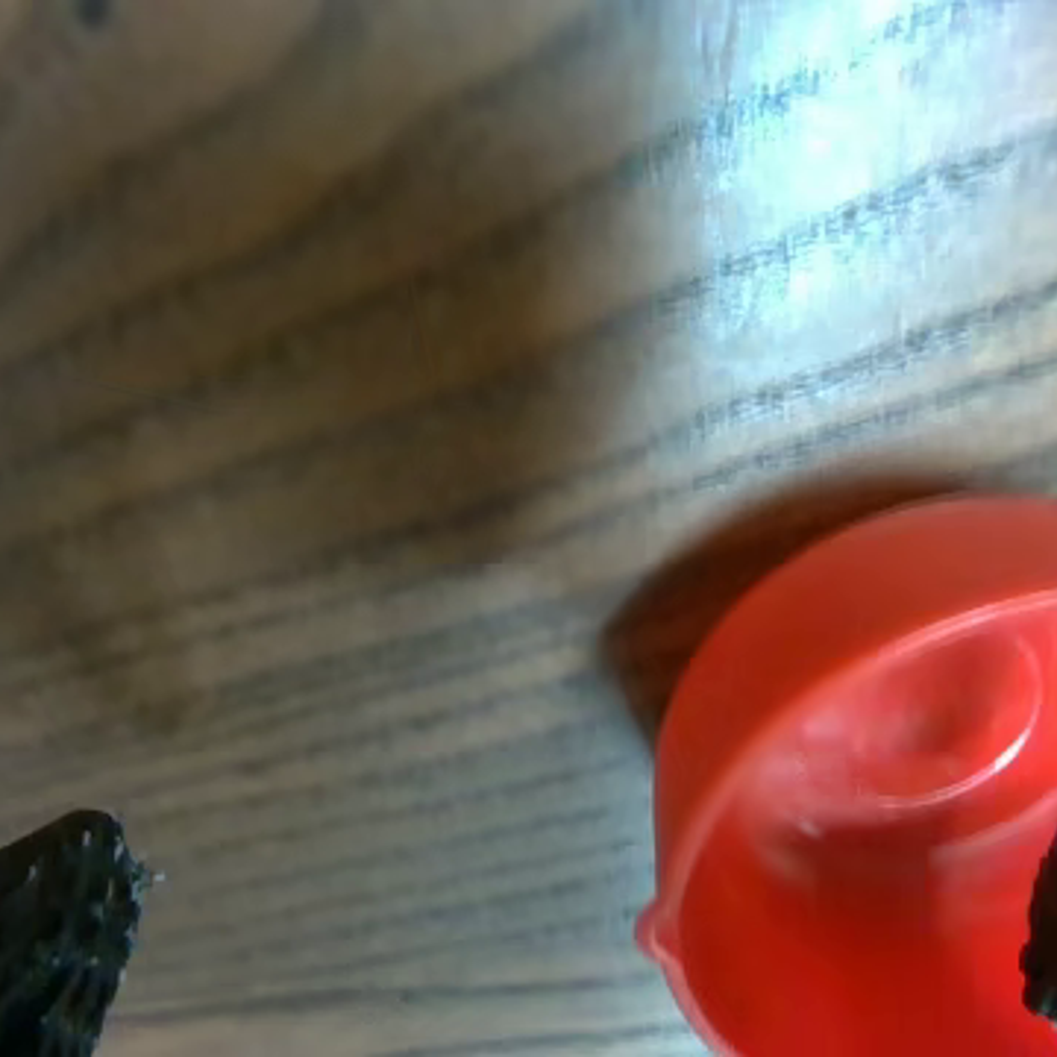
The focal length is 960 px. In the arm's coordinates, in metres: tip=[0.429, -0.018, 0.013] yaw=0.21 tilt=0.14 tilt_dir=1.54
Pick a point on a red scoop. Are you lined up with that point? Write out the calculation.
Red scoop: at (990, 662)
Where the gripper would land: (586, 766)
Gap right in the image ≈ 0.046 m
Gap up in the image ≈ 0.014 m
Image right, in the arm's axes = (cos(yaw), sin(yaw)) = (cos(0.21), sin(0.21)) = (0.978, 0.208)
Image up, in the arm's axes = (-sin(yaw), cos(yaw)) = (-0.208, 0.978)
Move = gap right * image right + gap up * image up = 0.046 * (0.978, 0.208) + 0.014 * (-0.208, 0.978) = (0.042, 0.023) m
Target = tip + move = (0.429, -0.018) + (0.042, 0.023) = (0.471, 0.005) m
Length of the move = sqrt(0.042^2 + 0.023^2) = 0.048 m
Lined up (within 0.02 m)? 0.048 >= 0.02, so no
